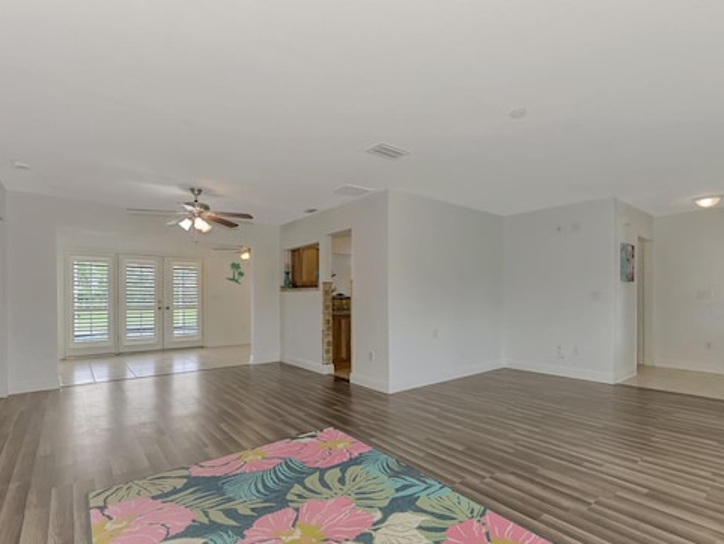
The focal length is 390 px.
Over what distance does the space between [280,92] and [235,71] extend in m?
0.32

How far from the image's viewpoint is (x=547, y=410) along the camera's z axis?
395cm

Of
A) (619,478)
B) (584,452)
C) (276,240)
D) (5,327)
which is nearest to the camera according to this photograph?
(619,478)

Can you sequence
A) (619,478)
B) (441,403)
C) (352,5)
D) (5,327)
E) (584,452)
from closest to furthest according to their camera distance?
1. (352,5)
2. (619,478)
3. (584,452)
4. (441,403)
5. (5,327)

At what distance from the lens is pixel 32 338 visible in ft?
18.7

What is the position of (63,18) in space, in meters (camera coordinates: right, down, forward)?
(-1.42, -1.22, 2.12)

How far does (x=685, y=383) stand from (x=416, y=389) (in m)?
3.77

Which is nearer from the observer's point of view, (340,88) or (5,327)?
(340,88)

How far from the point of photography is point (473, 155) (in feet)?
12.3

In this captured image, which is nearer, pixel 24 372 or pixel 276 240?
pixel 24 372

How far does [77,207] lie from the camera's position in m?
6.15

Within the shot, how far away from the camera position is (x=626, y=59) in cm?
215

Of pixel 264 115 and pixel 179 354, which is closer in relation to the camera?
pixel 264 115

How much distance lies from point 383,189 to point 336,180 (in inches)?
26.7

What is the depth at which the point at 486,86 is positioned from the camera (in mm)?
2509

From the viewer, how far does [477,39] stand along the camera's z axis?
2.07 m

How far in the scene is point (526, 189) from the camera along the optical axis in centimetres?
490

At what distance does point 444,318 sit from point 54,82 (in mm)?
4697

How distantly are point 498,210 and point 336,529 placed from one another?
5363mm

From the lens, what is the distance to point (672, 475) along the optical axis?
239 cm

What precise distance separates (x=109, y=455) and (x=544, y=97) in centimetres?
422

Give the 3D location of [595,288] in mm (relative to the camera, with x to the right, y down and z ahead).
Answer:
(3417, 246, 5310)

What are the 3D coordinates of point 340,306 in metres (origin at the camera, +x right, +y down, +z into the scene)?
(-0.32, 0.63, 6.97)
